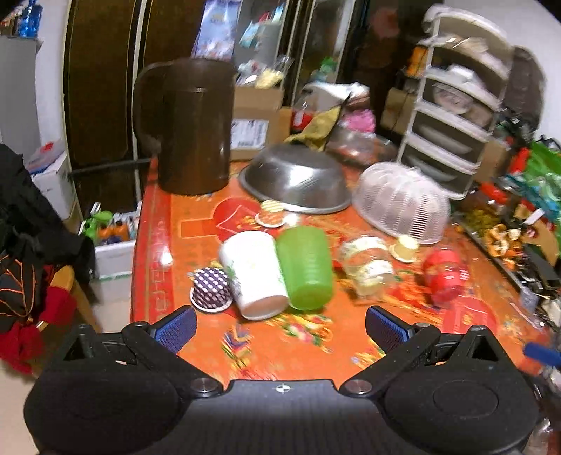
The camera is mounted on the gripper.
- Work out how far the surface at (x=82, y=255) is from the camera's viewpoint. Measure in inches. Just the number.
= 30.3
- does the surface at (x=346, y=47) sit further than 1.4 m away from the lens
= No.
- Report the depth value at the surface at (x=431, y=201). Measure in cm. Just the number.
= 45.8
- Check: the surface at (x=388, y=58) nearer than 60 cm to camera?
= No.
